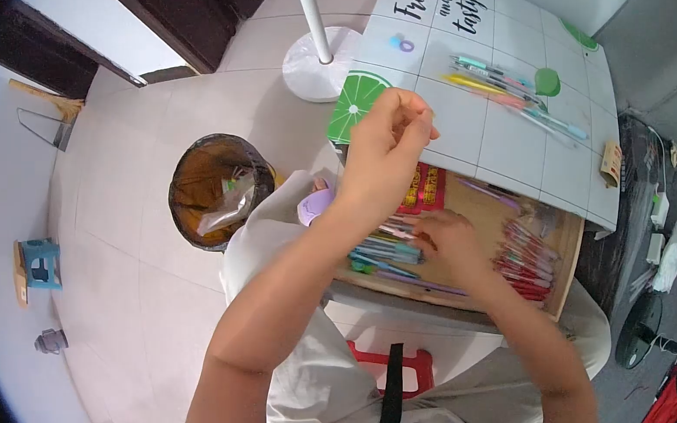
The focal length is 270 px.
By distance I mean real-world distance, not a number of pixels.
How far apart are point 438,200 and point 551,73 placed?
0.976ft

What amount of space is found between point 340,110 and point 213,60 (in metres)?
0.863

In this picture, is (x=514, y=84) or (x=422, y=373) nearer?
(x=514, y=84)

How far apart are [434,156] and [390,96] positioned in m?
0.118

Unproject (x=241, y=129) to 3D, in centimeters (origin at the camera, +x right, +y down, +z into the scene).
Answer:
(-34.2, -28.2, 85.1)

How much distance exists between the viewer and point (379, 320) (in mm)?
732

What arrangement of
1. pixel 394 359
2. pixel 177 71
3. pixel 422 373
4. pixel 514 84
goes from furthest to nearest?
pixel 177 71
pixel 422 373
pixel 394 359
pixel 514 84

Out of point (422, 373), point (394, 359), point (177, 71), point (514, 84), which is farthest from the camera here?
point (177, 71)

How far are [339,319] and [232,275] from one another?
72.0 centimetres

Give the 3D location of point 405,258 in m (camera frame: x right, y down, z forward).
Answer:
(0.106, 0.076, 0.411)

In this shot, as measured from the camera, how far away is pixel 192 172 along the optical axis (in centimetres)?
59.5

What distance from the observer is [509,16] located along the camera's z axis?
0.966 feet

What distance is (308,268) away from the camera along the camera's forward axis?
0.216 meters

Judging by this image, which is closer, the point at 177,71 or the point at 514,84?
the point at 514,84

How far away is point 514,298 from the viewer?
269 mm

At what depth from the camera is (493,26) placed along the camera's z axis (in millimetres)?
298

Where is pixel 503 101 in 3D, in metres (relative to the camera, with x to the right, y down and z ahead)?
(0.218, -0.148, 0.283)

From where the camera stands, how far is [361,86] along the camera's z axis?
0.319 meters

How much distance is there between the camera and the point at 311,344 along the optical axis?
30.4 cm

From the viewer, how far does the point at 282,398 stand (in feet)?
0.995

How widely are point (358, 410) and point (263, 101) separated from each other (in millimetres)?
900

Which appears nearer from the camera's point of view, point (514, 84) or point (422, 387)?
point (514, 84)

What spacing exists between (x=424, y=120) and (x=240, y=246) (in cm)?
24.6
